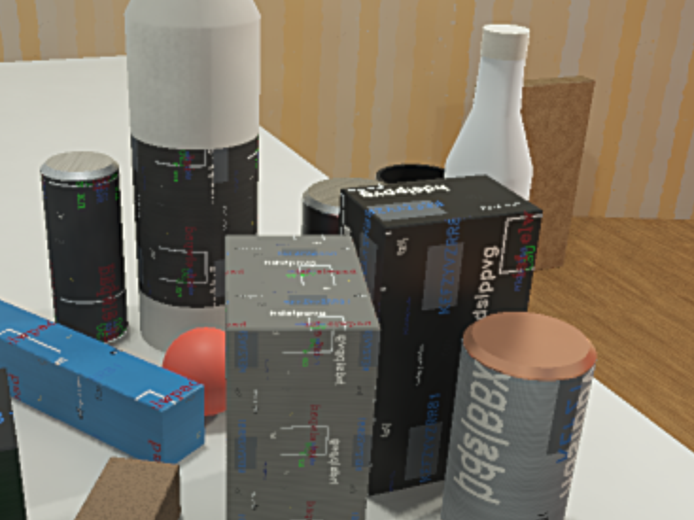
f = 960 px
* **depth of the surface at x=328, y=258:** 0.452 meters
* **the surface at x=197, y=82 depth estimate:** 0.611 meters
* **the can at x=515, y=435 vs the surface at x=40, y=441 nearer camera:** the can at x=515, y=435
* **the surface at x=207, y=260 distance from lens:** 0.661 meters
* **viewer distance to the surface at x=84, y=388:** 0.579 meters
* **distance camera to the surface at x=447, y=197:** 0.528 meters
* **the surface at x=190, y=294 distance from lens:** 0.669 meters
